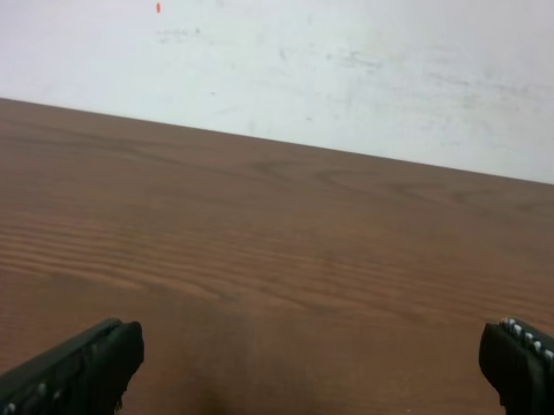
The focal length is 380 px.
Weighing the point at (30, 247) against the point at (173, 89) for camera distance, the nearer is the point at (30, 247).
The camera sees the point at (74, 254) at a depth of 35.4 cm.
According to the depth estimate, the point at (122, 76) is 57.6 cm from the camera.
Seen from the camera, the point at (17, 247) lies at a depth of 35.5 cm.
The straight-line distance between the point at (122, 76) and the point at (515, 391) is 61.6 cm.
